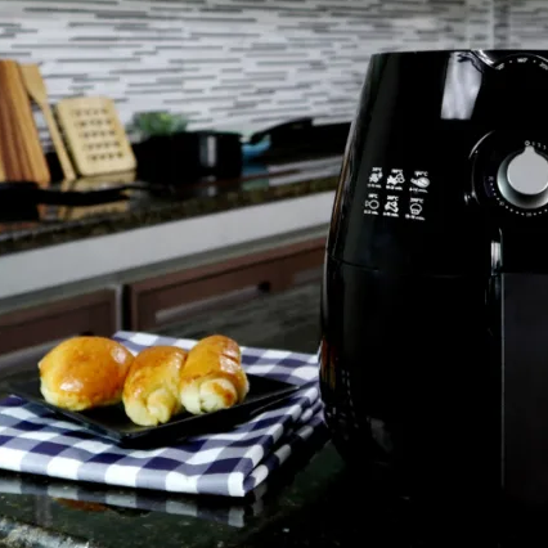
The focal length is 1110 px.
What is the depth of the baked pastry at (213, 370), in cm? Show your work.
Endpoints: (213, 335), (213, 412)
Physical size ~ 5.1 cm
Size in the image = 412 - 335 = 77 px
Distance from the camera = focal length * physical size / size in the image = 1110 * 5.1 / 77 = 73.5 cm
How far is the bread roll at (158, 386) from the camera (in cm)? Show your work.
Endpoints: (153, 346), (153, 426)
Physical size ~ 5.3 cm
Size in the image = 426 - 346 = 80 px
Distance from the camera = focal length * physical size / size in the image = 1110 * 5.3 / 80 = 73.5 cm
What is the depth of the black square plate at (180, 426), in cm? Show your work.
Endpoints: (17, 396), (303, 387)
Physical size ~ 19.0 cm
Size in the image = sqrt((303 - 17)**2 + (396 - 387)**2) = 286 px
Distance from the camera = focal length * physical size / size in the image = 1110 * 19.0 / 286 = 73.7 cm
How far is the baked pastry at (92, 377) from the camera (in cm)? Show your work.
Endpoints: (38, 363), (131, 363)
Physical size ~ 6.4 cm
Size in the image = 131 - 38 = 93 px
Distance from the camera = focal length * physical size / size in the image = 1110 * 6.4 / 93 = 76.4 cm
